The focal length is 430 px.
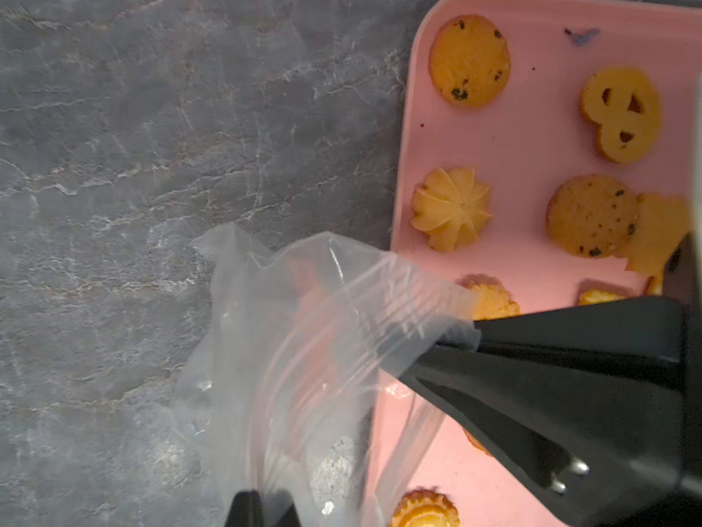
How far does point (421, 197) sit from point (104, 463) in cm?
22.9

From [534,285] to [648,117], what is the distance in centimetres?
9.9

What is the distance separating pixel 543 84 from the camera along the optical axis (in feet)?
0.86

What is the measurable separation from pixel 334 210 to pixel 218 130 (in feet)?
0.25

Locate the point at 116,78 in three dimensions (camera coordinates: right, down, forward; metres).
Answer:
(-0.127, -0.095, 0.214)

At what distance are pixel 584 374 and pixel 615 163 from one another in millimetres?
183

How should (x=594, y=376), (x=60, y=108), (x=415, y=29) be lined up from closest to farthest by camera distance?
(x=594, y=376)
(x=60, y=108)
(x=415, y=29)

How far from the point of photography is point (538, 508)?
279mm

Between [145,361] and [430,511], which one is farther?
[430,511]

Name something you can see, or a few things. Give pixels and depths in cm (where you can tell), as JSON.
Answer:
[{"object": "resealable bag", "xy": [294, 360]}, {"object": "cookies", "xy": [451, 209], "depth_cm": 24.6}, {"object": "pink tray", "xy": [531, 121], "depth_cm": 26.4}]

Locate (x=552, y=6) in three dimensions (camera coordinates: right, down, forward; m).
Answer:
(0.100, -0.125, 0.256)

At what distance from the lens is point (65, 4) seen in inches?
8.11

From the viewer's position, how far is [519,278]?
26.7 cm

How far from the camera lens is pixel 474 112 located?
10.09 inches

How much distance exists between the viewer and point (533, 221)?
0.876 ft

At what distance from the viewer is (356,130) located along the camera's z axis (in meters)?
0.24

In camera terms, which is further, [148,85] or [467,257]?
[467,257]

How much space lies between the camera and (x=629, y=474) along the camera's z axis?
4.64 inches
